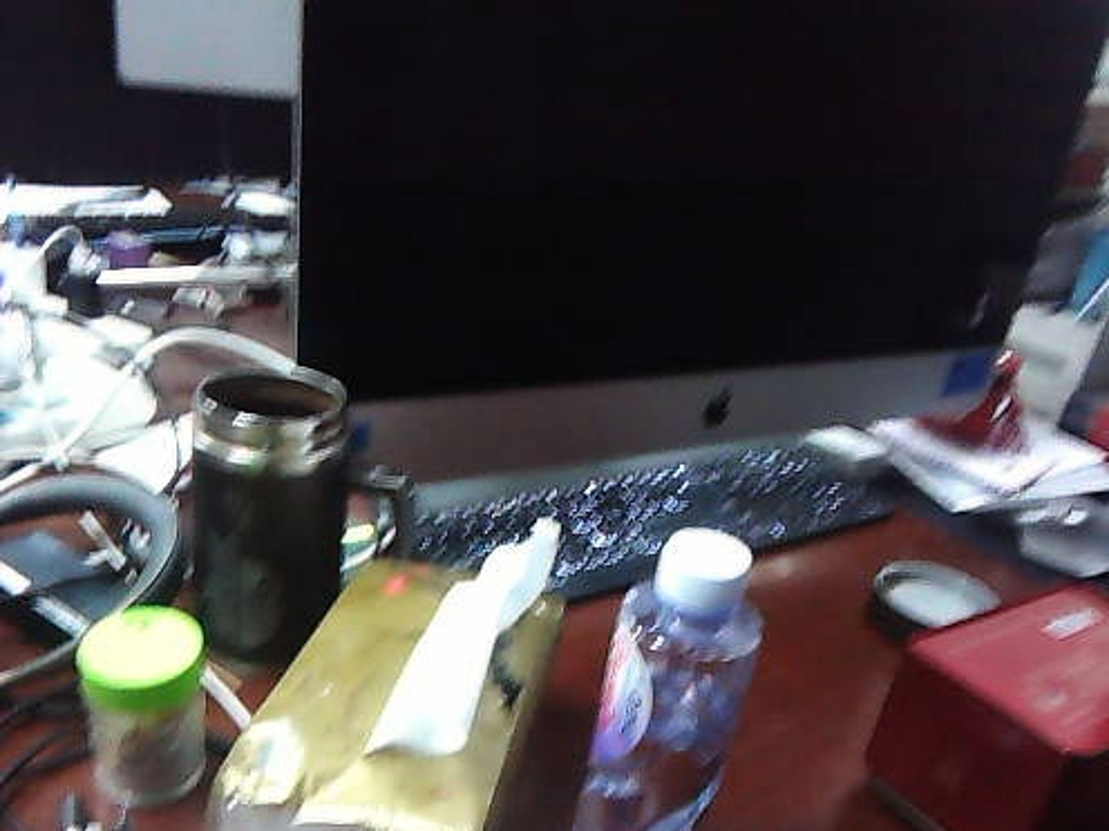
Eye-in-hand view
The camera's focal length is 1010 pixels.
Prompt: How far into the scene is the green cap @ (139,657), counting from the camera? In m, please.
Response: 0.443 metres.

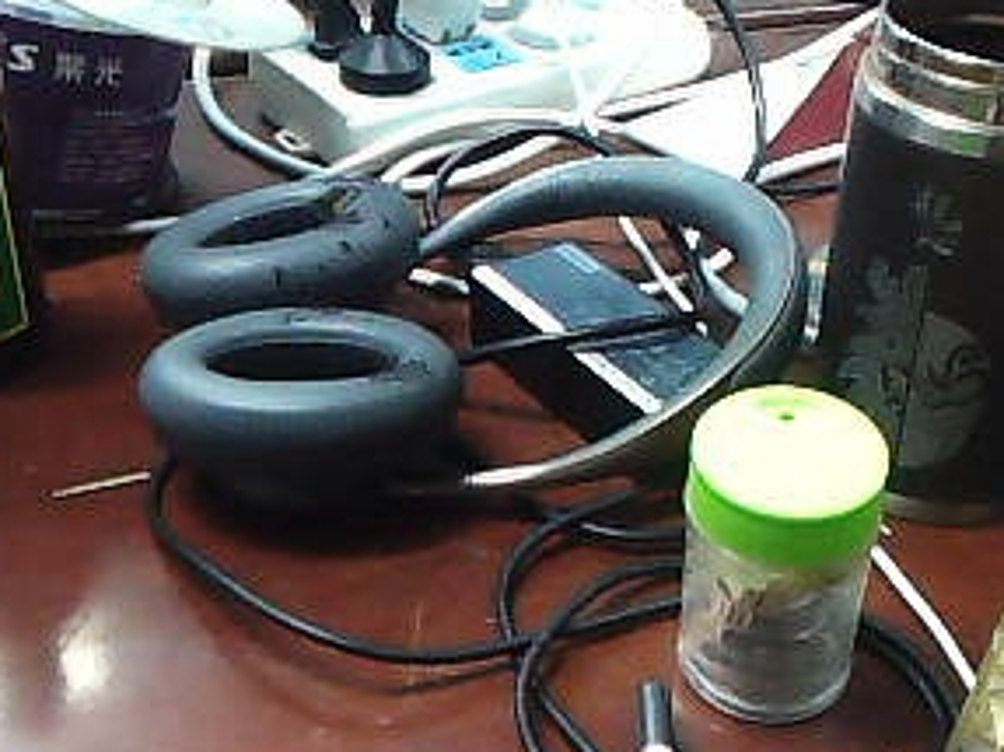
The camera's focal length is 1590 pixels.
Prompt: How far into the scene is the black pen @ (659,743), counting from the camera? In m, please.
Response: 0.405 metres.

